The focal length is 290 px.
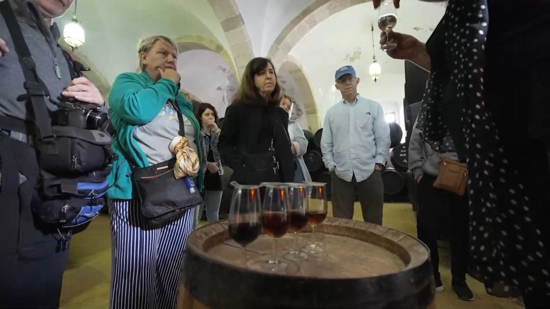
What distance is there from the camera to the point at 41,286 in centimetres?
96

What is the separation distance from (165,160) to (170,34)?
6.50 meters

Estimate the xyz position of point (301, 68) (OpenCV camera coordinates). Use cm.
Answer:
(80, -257, 881)

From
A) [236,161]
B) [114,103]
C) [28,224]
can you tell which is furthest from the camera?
[236,161]

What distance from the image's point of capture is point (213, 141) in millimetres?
3277

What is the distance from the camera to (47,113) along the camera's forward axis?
947 mm

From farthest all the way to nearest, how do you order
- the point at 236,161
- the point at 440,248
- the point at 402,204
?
1. the point at 402,204
2. the point at 440,248
3. the point at 236,161

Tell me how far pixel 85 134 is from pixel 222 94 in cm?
941

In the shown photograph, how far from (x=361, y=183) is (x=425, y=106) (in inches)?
64.2

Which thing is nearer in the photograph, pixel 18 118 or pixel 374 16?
pixel 18 118

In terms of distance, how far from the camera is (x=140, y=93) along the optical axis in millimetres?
1326

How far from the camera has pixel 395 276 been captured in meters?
0.64

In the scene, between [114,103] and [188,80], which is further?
[188,80]

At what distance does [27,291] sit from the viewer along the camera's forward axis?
3.02 ft

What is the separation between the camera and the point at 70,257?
2.98 meters

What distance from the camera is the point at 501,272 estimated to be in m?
0.71

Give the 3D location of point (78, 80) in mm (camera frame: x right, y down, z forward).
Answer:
(-738, -276, 1100)

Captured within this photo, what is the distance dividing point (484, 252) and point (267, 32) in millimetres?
5526

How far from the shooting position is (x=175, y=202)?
54.5 inches

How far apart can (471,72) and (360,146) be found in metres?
1.92

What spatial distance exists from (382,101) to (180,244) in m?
12.4

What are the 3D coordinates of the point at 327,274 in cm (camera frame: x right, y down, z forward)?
(14, 31, 76)
